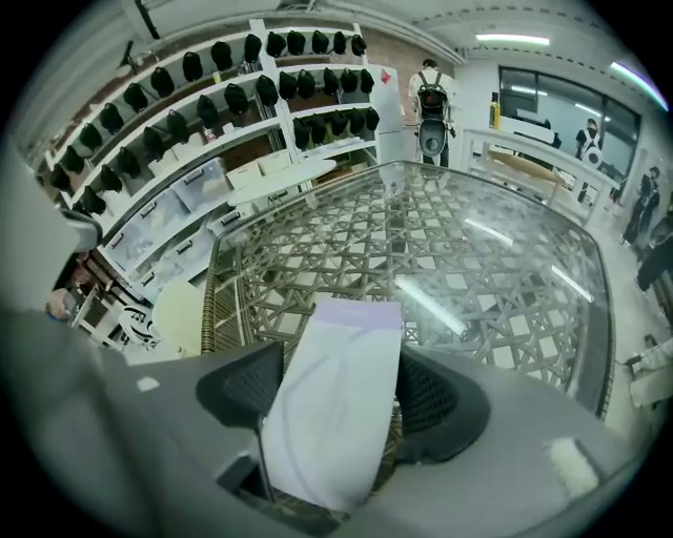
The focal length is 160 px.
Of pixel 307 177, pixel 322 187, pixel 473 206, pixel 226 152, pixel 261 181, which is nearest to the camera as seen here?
pixel 473 206

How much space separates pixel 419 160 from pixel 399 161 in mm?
2418

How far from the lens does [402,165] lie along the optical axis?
0.441 m

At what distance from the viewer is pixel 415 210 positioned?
0.265 metres

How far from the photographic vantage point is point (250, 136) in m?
1.183

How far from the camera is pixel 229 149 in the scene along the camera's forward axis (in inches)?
50.52

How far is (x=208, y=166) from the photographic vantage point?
0.852 metres

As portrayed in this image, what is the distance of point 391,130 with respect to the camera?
154.3 cm

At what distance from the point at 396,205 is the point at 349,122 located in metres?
1.647

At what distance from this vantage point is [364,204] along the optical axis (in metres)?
0.313

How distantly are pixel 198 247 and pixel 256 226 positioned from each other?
1328 mm

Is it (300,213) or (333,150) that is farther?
(333,150)

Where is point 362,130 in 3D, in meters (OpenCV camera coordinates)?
(0.264, -1.588, 1.496)

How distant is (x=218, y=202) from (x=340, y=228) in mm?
1359

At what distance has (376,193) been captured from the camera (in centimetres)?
33.6

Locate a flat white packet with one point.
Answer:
(333,404)

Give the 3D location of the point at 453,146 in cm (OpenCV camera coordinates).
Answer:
(217.1, -230.0, 218.0)

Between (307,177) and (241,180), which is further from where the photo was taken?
(241,180)
